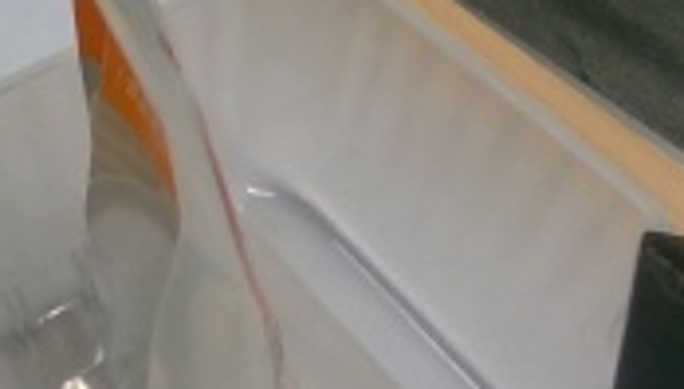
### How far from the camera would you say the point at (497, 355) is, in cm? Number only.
26.3

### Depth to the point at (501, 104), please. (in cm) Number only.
22.2

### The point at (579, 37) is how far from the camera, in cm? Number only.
134.1

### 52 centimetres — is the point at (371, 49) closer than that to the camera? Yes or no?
yes

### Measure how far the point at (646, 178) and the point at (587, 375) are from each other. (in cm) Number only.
13.9

